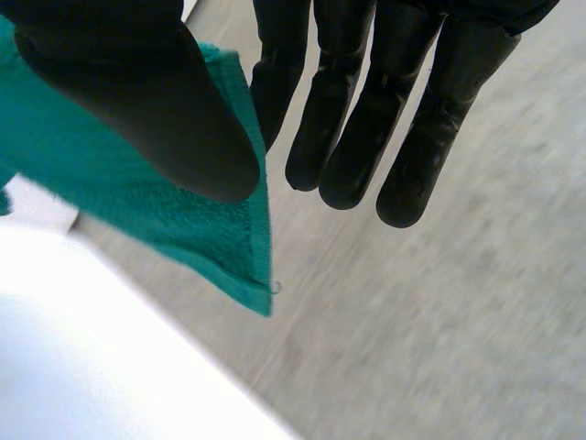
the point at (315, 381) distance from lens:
0.587 m
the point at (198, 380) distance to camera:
0.571 m
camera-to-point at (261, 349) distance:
0.631 m
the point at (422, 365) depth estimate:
0.531 m
